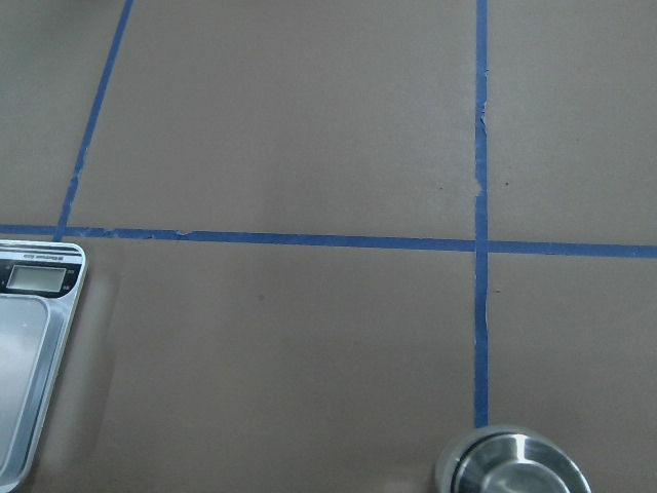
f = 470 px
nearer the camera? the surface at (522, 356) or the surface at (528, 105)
surface at (522, 356)
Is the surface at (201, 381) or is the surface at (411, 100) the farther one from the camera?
surface at (411, 100)
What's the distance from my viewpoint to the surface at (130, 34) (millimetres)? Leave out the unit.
541
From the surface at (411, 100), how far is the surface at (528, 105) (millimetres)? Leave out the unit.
105
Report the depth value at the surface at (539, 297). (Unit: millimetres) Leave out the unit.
368
